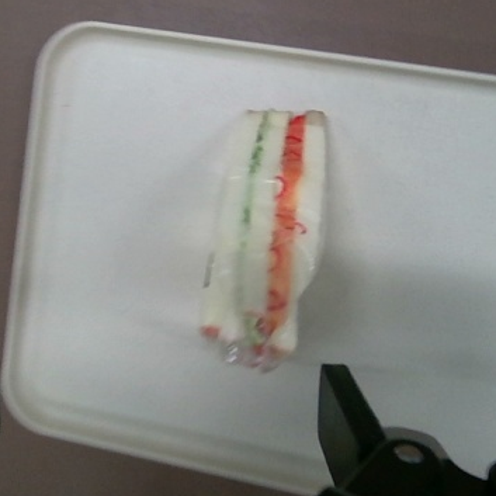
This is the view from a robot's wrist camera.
* **the tray located at 481,257 left/right of gripper:** Right.
* **forward gripper travel left to the tray located at 481,257:** 153 mm.
